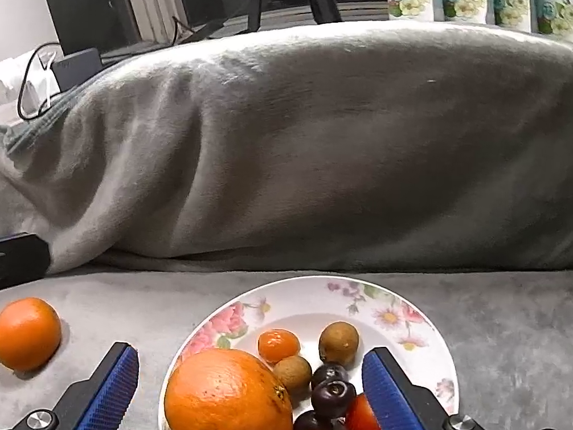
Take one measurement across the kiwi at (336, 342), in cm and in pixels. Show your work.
True span ≈ 2.5 cm
Endpoints: (319, 339), (358, 346)
Span in pixels = √((358 - 319)² + (346 - 339)²) = 40 px
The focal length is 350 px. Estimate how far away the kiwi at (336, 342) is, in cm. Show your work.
Depth = focal length × true span / span in pixels = 350 × 2.5 / 40 = 21.9 cm
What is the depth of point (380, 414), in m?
0.10
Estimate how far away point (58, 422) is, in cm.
7.1
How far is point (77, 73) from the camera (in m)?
0.34
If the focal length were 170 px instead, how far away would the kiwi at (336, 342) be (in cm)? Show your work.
Depth = focal length × true span / span in pixels = 170 × 2.5 / 40 = 10.6 cm
